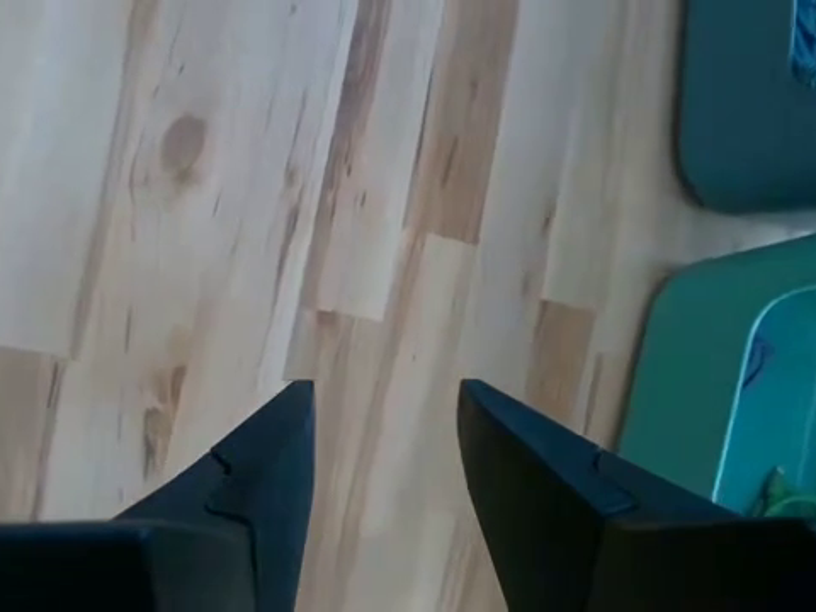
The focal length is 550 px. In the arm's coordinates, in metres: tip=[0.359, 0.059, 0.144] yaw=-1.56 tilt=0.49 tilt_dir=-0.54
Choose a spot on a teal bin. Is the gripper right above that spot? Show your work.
Teal bin: at (711, 417)
Going straight down, the gripper lands at: (275, 361)
Offset right in the picture ~ 0.195 m
Offset up in the picture ~ -0.026 m
Picture right, in the arm's axes = (cos(yaw), sin(yaw)) = (cos(-1.56), sin(-1.56)) = (0.011, -1.000)
Picture up, in the arm's axes = (-sin(yaw), cos(yaw)) = (1.000, 0.011)
Move = offset right * picture right + offset up * picture up = 0.195 * (0.011, -1.000) + (-0.026) * (1.000, 0.011) = (-0.024, -0.195) m
Target = tip + move = (0.359, 0.059) + (-0.024, -0.195) = (0.335, -0.136) m
Distance to move = sqrt((-0.024)**2 + (-0.195)**2) = 0.196 m
Lined up (within 0.02 m)? 0.196 >= 0.02, so no
